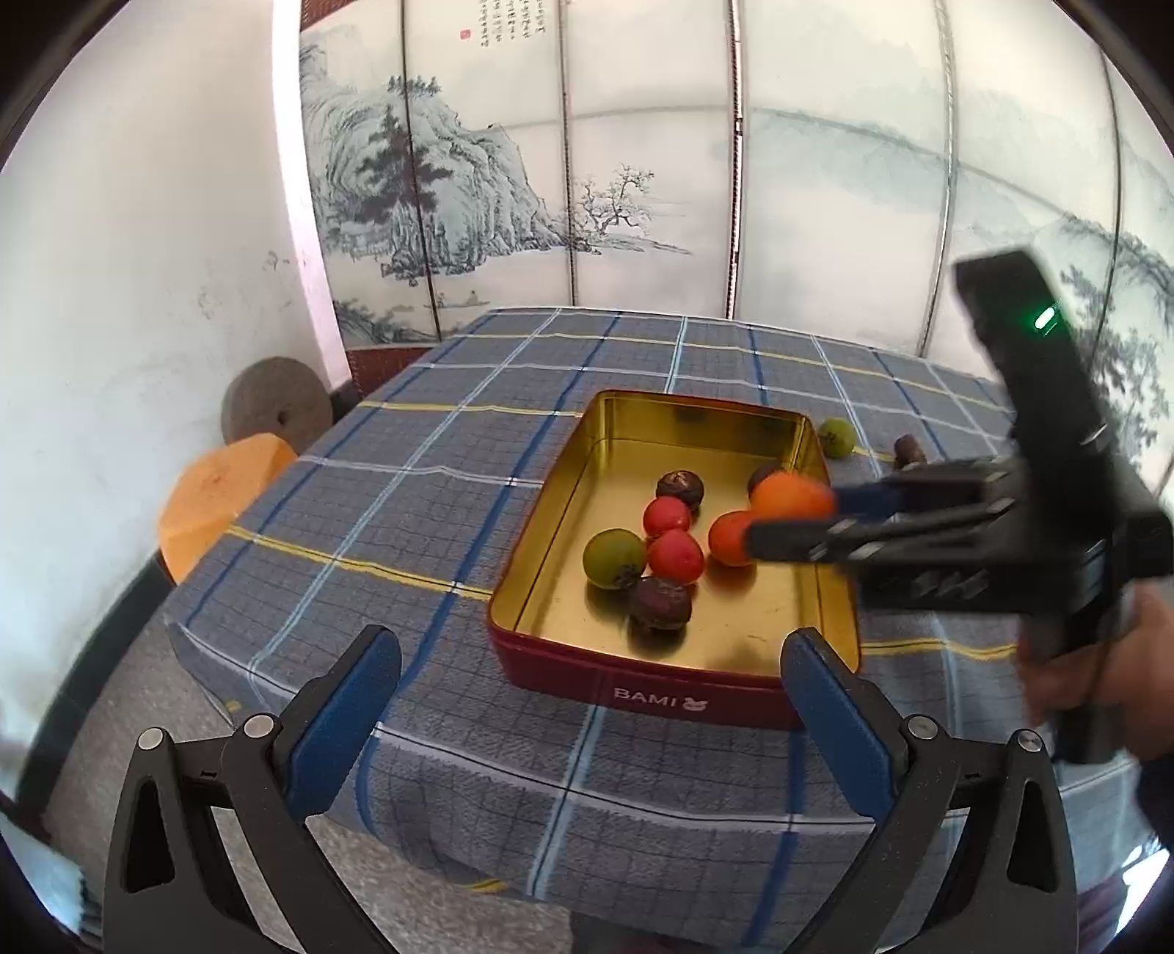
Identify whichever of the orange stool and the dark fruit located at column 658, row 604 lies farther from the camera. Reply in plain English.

Of the two, the orange stool and the dark fruit located at column 658, row 604, the farther is the orange stool.

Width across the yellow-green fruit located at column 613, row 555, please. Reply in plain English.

The yellow-green fruit located at column 613, row 555 has a width of 3.6 cm.

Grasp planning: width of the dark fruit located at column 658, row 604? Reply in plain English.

The span of the dark fruit located at column 658, row 604 from edge to edge is 3.3 cm.

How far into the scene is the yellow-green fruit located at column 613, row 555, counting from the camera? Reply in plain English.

The distance between the camera and the yellow-green fruit located at column 613, row 555 comes out to 24.9 cm.

